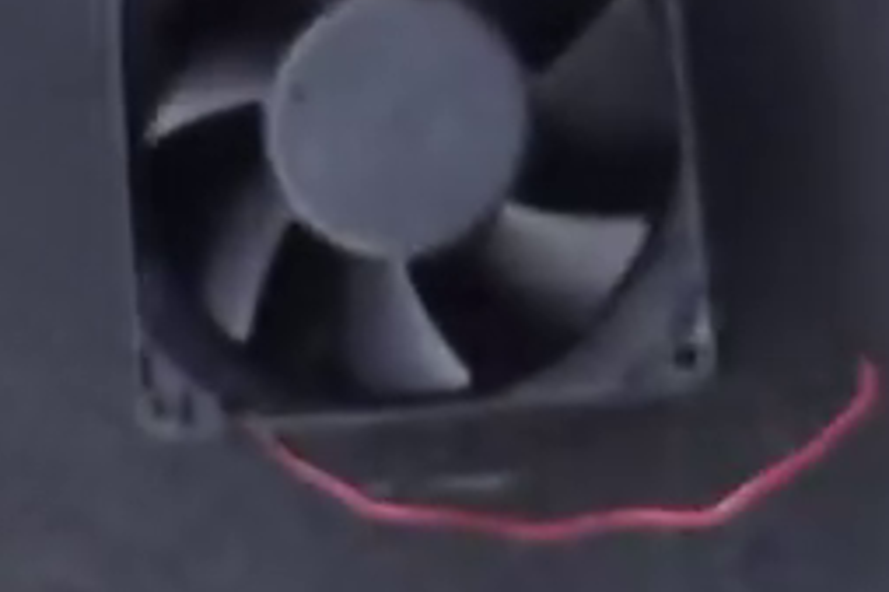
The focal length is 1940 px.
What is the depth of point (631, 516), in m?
0.32
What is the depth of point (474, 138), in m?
0.30
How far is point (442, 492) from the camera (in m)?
0.33
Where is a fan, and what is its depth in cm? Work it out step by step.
Pixel: (414, 127)
Edge pixels: (130, 149), (684, 98)
Span in pixels = sqrt((684 - 130)^2 + (149 - 98)^2) = 556 px
Real span ≈ 9.0 cm
Distance from the camera = focal length * real span / span in pixels = 1940 * 9.0 / 556 = 31.4 cm
